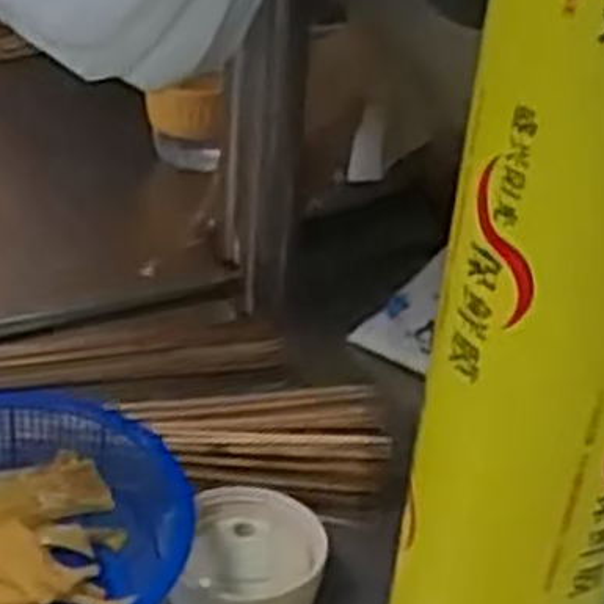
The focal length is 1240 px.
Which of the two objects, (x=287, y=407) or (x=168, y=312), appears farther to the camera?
(x=168, y=312)

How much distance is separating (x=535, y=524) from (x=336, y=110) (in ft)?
1.625

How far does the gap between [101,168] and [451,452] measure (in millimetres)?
535

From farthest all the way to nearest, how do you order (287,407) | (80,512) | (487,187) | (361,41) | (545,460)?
(361,41) → (287,407) → (80,512) → (545,460) → (487,187)

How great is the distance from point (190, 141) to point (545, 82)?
25.55 inches

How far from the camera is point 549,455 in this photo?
429mm

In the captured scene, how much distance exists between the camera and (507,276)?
15.65 inches

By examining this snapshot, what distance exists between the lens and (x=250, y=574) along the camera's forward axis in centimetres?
62.3

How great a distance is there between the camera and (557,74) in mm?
359

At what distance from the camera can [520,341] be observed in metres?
0.408

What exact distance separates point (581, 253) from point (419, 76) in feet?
1.699

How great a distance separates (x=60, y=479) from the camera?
0.659 metres

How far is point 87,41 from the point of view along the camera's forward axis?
1.900ft

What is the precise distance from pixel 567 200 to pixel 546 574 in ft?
0.497

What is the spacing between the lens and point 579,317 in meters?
0.398

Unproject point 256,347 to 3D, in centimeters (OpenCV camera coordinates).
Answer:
(-2.9, 2.9, 79.4)

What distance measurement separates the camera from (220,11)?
62.7 cm

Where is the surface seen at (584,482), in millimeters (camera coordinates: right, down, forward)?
(98, 62, 431)

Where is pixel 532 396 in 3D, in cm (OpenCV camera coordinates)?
(7.7, 3.1, 41.8)

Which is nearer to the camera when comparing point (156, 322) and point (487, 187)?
point (487, 187)

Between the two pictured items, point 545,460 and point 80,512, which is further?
point 80,512

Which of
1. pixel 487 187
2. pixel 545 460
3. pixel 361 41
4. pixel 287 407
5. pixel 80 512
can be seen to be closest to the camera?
pixel 487 187

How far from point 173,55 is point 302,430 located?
0.230 m
